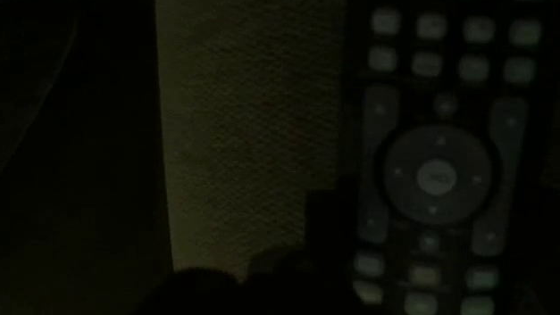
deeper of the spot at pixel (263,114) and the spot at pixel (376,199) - The spot at pixel (263,114)
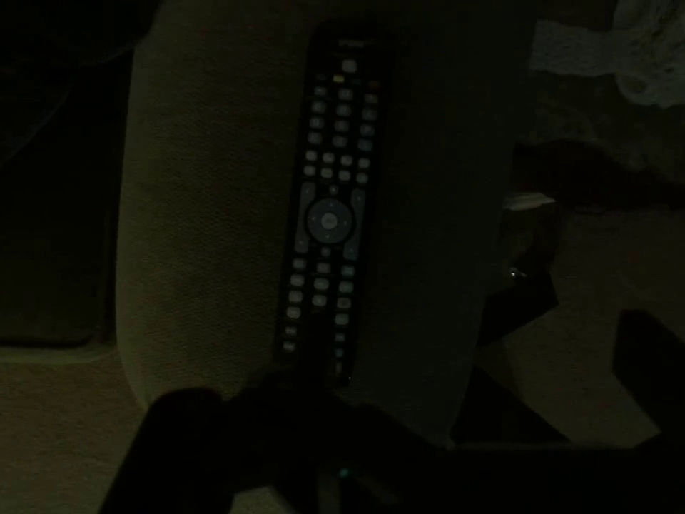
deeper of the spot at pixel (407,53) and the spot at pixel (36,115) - The spot at pixel (36,115)
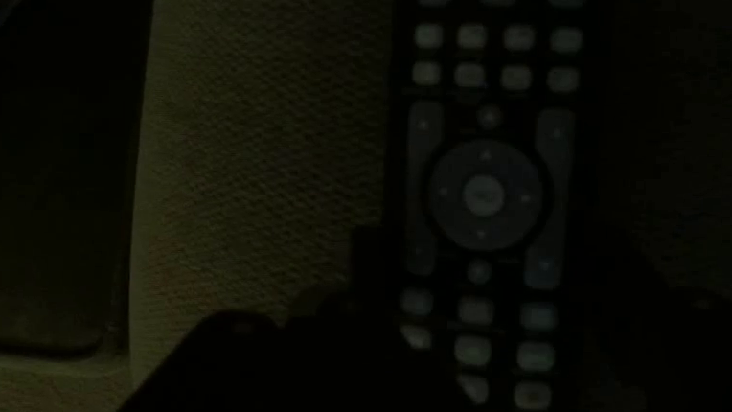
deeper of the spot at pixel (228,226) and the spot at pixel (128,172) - The spot at pixel (128,172)
